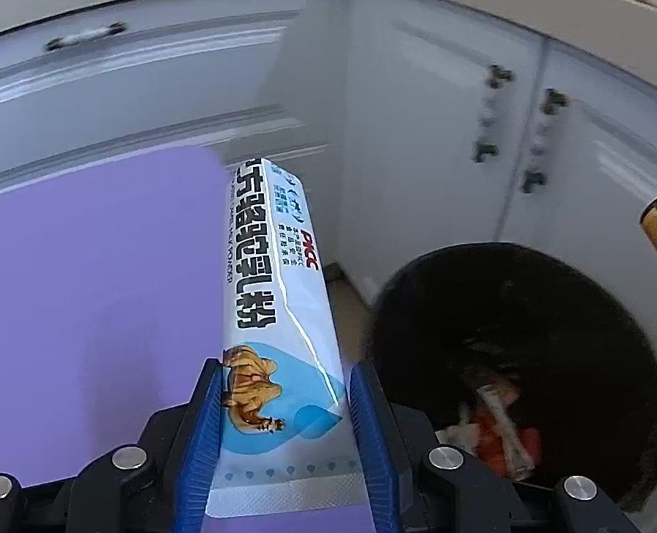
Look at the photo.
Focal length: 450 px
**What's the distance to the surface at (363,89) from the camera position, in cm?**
Estimated at 71.6 cm.

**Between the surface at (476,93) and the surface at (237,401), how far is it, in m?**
Somewhere around 0.498 m.

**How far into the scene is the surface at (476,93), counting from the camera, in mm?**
I'd say 492 mm.

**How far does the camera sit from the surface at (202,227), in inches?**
Somewhere near 11.8 in.

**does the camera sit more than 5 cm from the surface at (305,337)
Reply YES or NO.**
YES.

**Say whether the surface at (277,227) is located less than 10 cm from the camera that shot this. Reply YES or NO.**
NO.

